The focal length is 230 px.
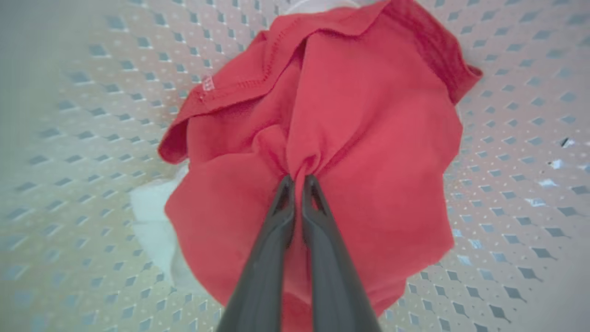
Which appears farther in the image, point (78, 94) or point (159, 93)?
point (159, 93)

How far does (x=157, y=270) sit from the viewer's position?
190mm

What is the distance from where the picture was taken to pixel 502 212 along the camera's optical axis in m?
0.128

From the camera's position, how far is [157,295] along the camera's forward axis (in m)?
0.182

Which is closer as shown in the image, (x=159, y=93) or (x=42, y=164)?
(x=42, y=164)

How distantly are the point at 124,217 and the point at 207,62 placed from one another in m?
0.134

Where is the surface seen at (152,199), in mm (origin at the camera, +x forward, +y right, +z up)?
(179, -114, -19)

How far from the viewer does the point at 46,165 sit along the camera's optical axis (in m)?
0.101

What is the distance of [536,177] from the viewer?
0.116 metres

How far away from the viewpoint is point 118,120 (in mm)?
124

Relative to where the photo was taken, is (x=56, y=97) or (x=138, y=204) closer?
(x=56, y=97)

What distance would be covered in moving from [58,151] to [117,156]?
1.46 inches

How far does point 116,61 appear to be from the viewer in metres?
0.102

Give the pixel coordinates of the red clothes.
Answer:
(368, 138)

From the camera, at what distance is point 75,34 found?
0.264 ft

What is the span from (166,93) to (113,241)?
0.119m

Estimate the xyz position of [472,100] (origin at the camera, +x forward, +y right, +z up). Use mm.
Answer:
(141, 115, 49)

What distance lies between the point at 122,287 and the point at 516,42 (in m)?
0.288
